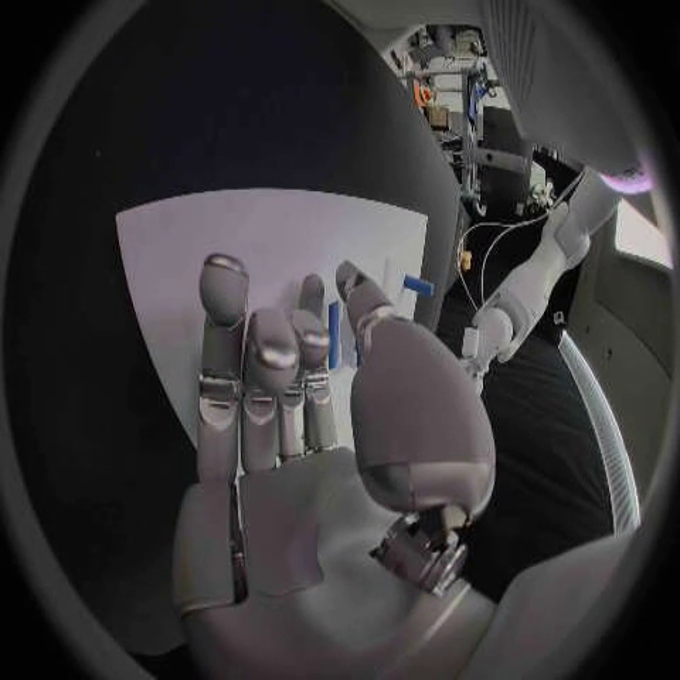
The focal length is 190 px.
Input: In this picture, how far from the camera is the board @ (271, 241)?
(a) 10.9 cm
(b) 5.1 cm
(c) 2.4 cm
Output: a
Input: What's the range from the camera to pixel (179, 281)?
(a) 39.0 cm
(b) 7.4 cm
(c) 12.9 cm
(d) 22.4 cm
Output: b
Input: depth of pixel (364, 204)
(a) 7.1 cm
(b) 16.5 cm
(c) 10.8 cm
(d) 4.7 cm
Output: b
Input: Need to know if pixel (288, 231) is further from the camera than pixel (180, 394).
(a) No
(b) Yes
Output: b
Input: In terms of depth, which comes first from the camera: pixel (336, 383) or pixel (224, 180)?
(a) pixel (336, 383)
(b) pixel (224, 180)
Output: b
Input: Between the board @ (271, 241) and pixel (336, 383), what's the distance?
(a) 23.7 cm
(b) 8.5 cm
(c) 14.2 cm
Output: c
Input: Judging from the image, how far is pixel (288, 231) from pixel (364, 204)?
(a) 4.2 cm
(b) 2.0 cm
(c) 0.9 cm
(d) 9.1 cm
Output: d
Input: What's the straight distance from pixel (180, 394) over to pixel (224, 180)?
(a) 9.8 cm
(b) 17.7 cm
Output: a
